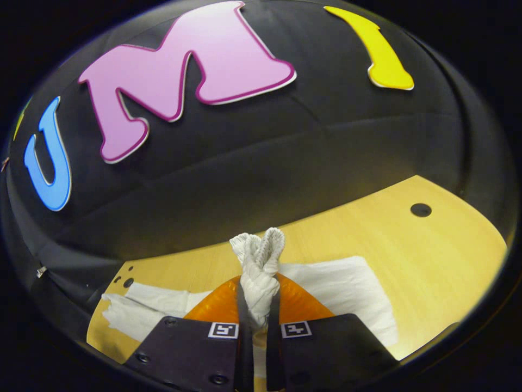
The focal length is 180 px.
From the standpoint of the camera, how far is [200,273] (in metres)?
0.346

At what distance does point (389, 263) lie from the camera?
0.215m

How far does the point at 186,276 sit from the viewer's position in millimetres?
347

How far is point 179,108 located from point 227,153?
0.120 m

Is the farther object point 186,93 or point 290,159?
point 290,159

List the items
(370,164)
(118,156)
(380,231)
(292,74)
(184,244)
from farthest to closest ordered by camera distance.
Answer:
(184,244) > (370,164) > (380,231) > (118,156) > (292,74)

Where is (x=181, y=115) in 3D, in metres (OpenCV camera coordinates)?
(-0.122, -0.144, 0.226)

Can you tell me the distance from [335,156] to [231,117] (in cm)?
20.3

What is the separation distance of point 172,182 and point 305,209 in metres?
0.289

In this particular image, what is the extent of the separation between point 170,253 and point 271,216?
12.76 inches

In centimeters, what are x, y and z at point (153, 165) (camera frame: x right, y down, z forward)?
(-19.3, -6.5, 27.0)

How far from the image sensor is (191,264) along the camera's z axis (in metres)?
0.383

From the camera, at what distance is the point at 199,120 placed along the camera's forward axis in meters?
0.237

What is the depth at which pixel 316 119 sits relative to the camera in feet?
0.843

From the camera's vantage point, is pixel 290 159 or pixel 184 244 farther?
pixel 184 244

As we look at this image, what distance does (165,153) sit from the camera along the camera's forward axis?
26.1cm

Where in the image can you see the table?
(426, 255)

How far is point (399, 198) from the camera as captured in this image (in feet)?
1.123
